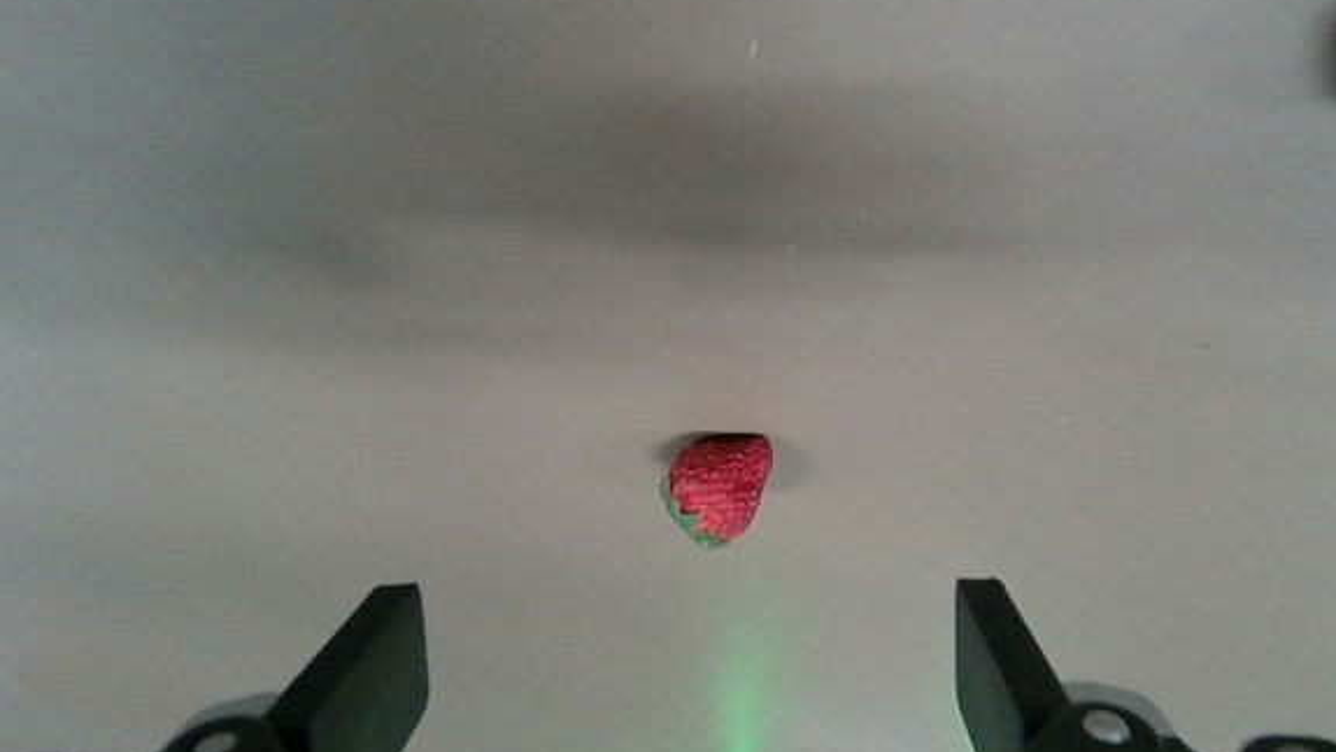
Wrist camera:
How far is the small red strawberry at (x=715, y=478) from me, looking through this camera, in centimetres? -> 28.2 cm
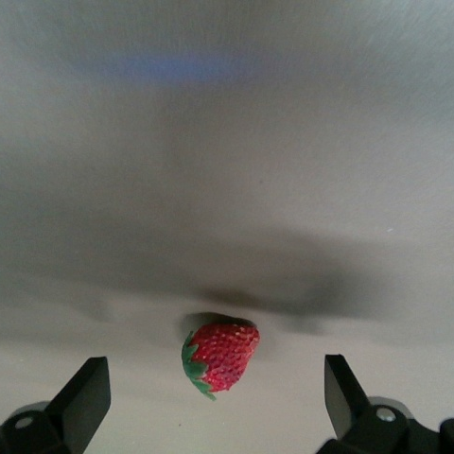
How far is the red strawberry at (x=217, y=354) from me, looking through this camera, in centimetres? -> 16.3 cm
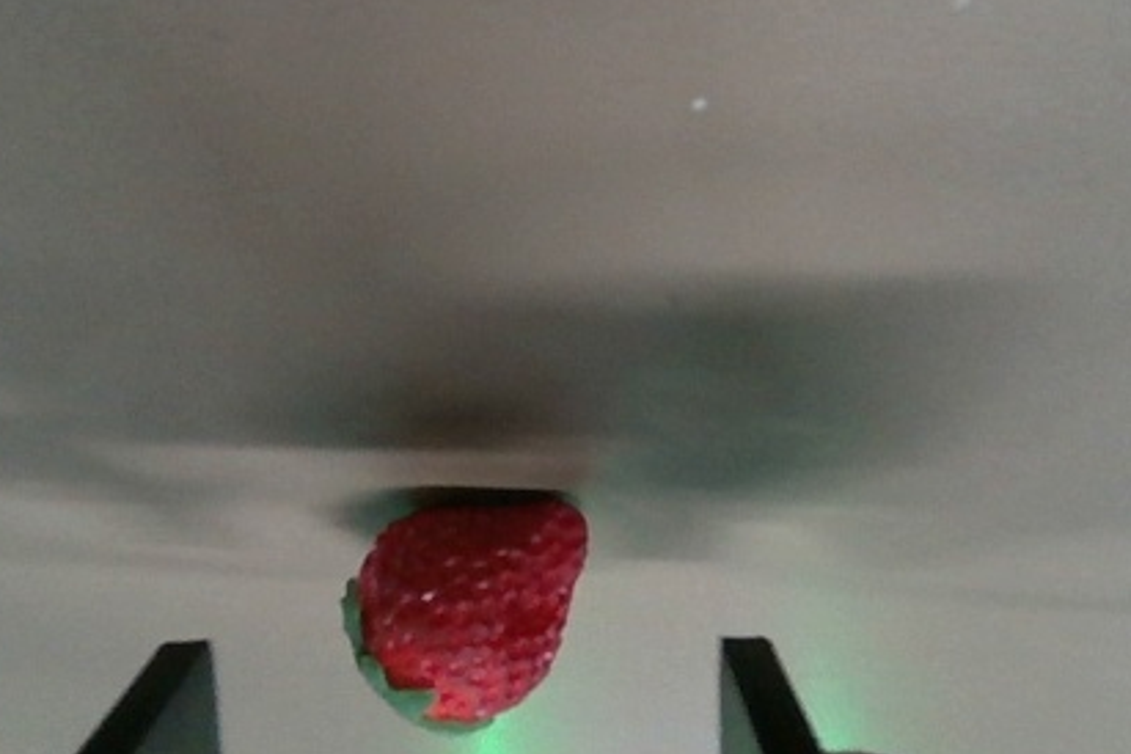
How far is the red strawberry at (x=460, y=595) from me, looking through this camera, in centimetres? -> 14.7 cm
